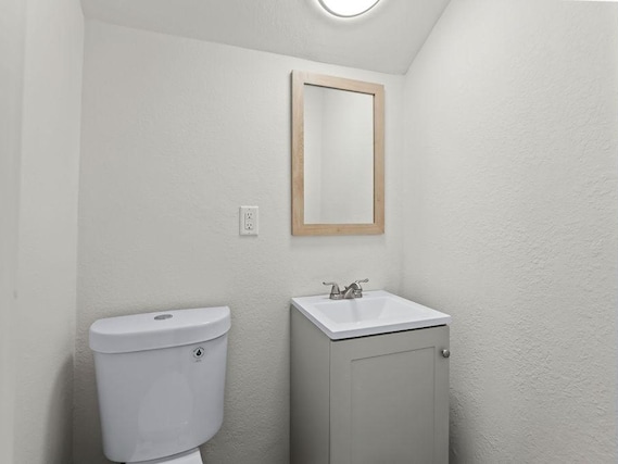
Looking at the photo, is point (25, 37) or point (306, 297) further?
point (306, 297)

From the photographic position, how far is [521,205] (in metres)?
0.92

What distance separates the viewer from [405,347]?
0.99m

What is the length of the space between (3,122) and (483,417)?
154cm

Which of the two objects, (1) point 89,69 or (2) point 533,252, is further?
(1) point 89,69

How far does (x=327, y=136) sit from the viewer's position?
1.36 metres

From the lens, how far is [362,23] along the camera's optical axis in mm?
1245

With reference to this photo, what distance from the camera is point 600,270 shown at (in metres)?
0.73

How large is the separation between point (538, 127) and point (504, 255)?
1.29ft

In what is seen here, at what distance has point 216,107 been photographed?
122 centimetres

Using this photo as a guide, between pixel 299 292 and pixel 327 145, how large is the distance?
0.66 m

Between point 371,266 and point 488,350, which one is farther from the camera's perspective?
point 371,266

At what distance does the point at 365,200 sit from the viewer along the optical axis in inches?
56.4

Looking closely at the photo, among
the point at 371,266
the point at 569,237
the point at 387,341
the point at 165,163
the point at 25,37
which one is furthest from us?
the point at 371,266

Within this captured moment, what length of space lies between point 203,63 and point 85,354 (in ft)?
3.83

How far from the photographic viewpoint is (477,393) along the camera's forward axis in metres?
1.08

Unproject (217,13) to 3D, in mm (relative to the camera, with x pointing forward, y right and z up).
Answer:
(1131, -338, 811)

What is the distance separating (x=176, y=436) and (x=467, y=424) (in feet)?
3.30

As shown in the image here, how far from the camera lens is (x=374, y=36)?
129cm

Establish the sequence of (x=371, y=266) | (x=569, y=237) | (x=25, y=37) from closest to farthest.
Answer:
(x=25, y=37) < (x=569, y=237) < (x=371, y=266)

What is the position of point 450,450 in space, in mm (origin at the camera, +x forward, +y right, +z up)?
(1178, 548, -846)

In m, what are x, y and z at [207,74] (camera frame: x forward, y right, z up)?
(1.21, -0.40, 0.63)

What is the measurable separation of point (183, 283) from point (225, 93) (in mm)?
770
